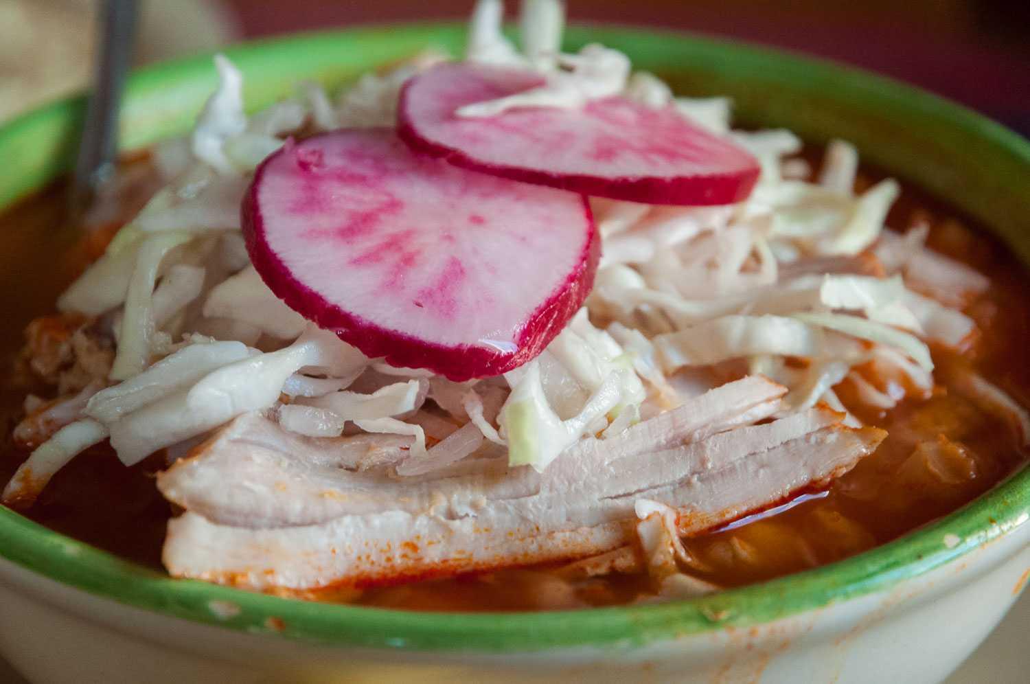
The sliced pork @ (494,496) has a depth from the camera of 16 cm.
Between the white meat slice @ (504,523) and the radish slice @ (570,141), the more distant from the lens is the radish slice.
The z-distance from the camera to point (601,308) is 18 cm.
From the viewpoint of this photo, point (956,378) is 18 cm away.
